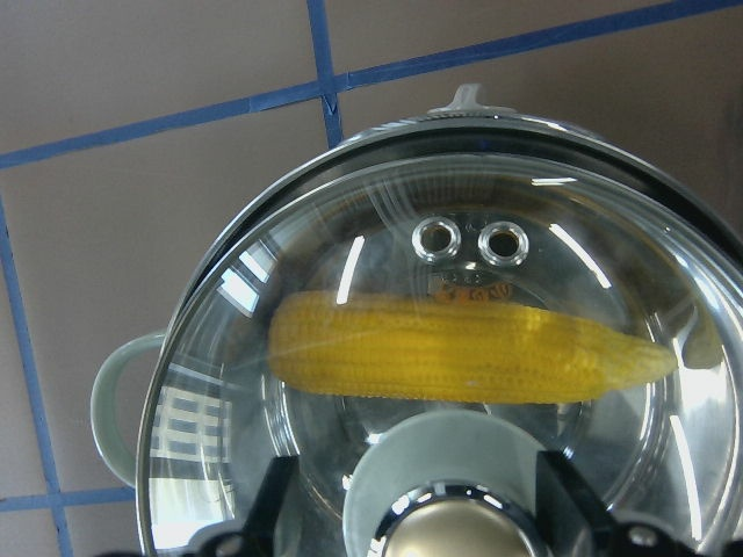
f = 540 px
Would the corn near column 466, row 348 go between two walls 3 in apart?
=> Yes.
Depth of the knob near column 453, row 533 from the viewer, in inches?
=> Its depth is about 5.4 in.
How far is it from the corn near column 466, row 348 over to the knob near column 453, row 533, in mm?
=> That's roughly 99 mm.
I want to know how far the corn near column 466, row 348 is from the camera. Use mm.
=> It's 227 mm away.
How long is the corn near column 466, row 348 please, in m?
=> Roughly 0.177 m at its longest.
